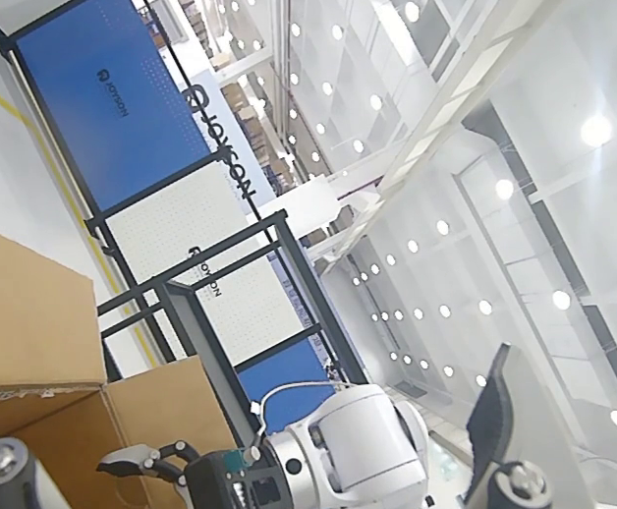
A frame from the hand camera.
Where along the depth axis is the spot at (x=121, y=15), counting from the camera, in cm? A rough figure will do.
341 centimetres
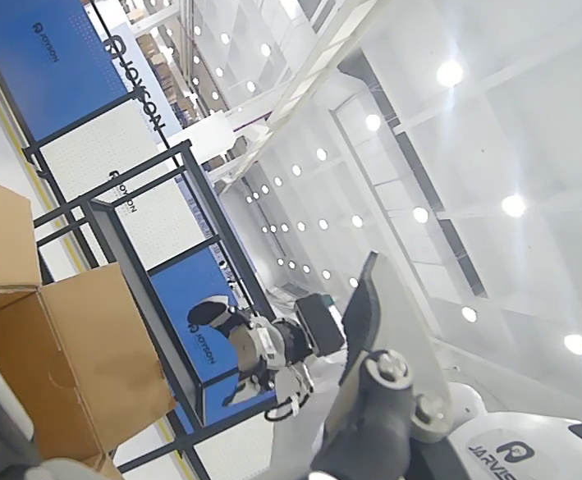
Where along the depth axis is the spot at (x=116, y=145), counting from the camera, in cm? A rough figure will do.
299 centimetres
